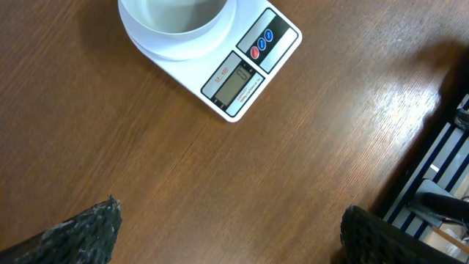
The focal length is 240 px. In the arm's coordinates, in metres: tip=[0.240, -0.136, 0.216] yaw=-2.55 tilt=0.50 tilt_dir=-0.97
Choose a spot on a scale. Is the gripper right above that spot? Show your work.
Scale: at (223, 63)
Spot straight below the gripper: (234, 165)
Gap right in the picture ≈ -0.015 m
Gap up in the picture ≈ 0.130 m
Picture right, in the arm's axes = (cos(yaw), sin(yaw)) = (cos(-2.55), sin(-2.55)) = (-0.830, -0.558)
Picture up, in the arm's axes = (-sin(yaw), cos(yaw)) = (0.558, -0.830)
Move = gap right × picture right + gap up × picture up = -0.015 × (-0.830, -0.558) + 0.130 × (0.558, -0.830) = (0.085, -0.100) m
Target = tip + move = (0.240, -0.136) + (0.085, -0.100) = (0.325, -0.236) m
Length of the move = √(0.085² + (-0.100)²) = 0.131 m
Lined up (within 0.02 m)? 0.131 ≥ 0.02, so no
